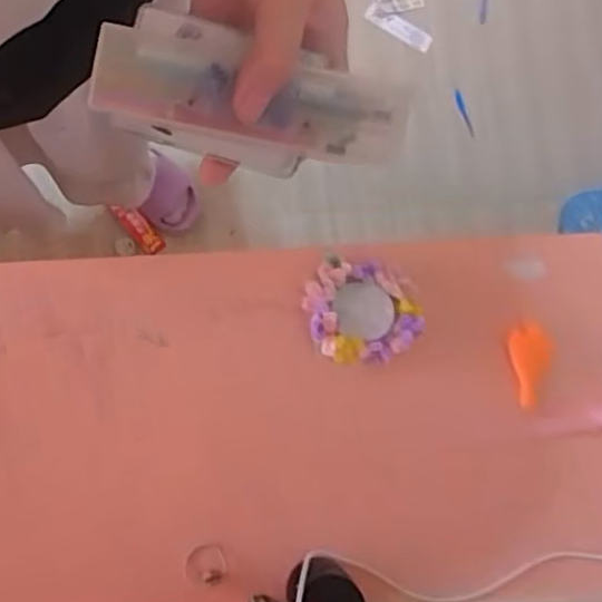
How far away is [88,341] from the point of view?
1.888 ft

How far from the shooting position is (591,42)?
5.108 feet

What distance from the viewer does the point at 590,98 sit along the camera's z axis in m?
1.543

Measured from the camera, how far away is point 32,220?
789 millimetres

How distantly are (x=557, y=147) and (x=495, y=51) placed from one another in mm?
223

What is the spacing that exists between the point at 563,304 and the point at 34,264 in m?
0.453

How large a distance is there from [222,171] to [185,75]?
5.3cm

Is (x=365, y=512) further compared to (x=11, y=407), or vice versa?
(x=365, y=512)

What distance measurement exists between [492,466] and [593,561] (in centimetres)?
9.3

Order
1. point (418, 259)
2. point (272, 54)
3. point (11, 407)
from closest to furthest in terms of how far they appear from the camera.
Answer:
point (272, 54) < point (11, 407) < point (418, 259)

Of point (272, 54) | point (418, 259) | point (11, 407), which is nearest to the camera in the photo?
point (272, 54)

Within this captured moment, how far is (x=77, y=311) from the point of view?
1.878 ft

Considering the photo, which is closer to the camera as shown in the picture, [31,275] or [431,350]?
[31,275]

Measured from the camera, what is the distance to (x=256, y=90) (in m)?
0.291

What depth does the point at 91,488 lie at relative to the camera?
1.932 feet

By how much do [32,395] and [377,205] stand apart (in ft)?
3.065

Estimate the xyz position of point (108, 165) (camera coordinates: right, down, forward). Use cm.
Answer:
(-21.4, -15.0, 75.3)

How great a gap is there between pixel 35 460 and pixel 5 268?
157 millimetres

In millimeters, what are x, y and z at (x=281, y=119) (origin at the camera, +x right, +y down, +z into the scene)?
(-9, -80, 307)

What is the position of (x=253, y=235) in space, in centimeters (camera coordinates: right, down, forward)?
(-9.5, -12.5, 133.1)

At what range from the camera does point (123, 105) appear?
0.287 metres

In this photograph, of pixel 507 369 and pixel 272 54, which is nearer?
pixel 272 54

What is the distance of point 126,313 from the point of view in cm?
58.1
